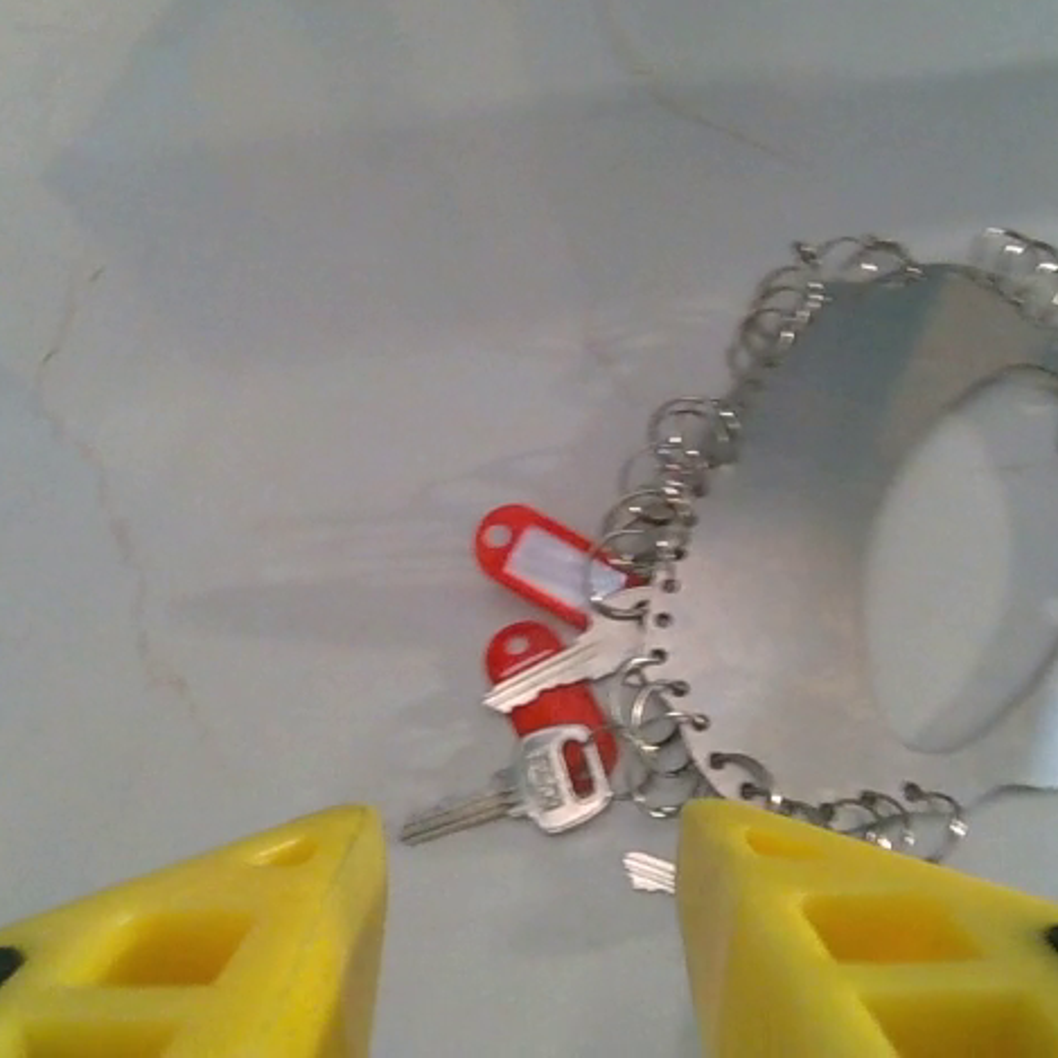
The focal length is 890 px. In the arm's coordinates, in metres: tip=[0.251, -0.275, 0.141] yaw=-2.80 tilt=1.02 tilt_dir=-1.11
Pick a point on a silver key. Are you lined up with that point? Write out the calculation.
Silver key: at (535, 788)
Spot straight below the gripper: (643, 963)
Error right in the image ≈ -0.023 m
Error up in the image ≈ 0.040 m
Image right, in the arm's axes = (cos(yaw), sin(yaw)) = (cos(-2.80), sin(-2.80)) = (-0.942, -0.335)
Image up, in the arm's axes = (-sin(yaw), cos(yaw)) = (0.335, -0.942)
Move = error right * image right + error up * image up = -0.023 * (-0.942, -0.335) + 0.040 * (0.335, -0.942) = (0.035, -0.030) m
New position = tip + move = (0.251, -0.275) + (0.035, -0.030) = (0.286, -0.305) m
Distance to move = sqrt(0.035^2 + (-0.030)^2) = 0.046 m
Lined up (within 0.02 m)? 0.046 >= 0.02, so no
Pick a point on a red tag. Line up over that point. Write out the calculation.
Red tag: at (535, 556)
Spot straight below the gripper: (643, 963)
Error right in the image ≈ -0.020 m
Error up in the image ≈ 0.099 m
Image right, in the arm's axes = (cos(yaw), sin(yaw)) = (cos(-2.80), sin(-2.80)) = (-0.942, -0.335)
Image up, in the arm's axes = (-sin(yaw), cos(yaw)) = (0.335, -0.942)
Move = error right * image right + error up * image up = -0.020 * (-0.942, -0.335) + 0.099 * (0.335, -0.942) = (0.052, -0.087) m
New position = tip + move = (0.251, -0.275) + (0.052, -0.087) = (0.303, -0.362) m
Distance to move = sqrt(0.052^2 + (-0.087)^2) = 0.101 m
Already lined up (within 0.02 m)? 0.101 >= 0.02, so no
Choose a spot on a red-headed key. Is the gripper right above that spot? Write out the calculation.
Red-headed key: at (524, 641)
Spot straight below the gripper: (643, 963)
Error right in the image ≈ -0.025 m
Error up in the image ≈ 0.078 m
Image right, in the arm's axes = (cos(yaw), sin(yaw)) = (cos(-2.80), sin(-2.80)) = (-0.942, -0.335)
Image up, in the arm's axes = (-sin(yaw), cos(yaw)) = (0.335, -0.942)
Move = error right * image right + error up * image up = -0.025 * (-0.942, -0.335) + 0.078 * (0.335, -0.942) = (0.050, -0.065) m
New position = tip + move = (0.251, -0.275) + (0.050, -0.065) = (0.301, -0.340) m
Distance to move = sqrt(0.050^2 + (-0.065)^2) = 0.082 m
Lined up (within 0.02 m)? 0.082 >= 0.02, so no
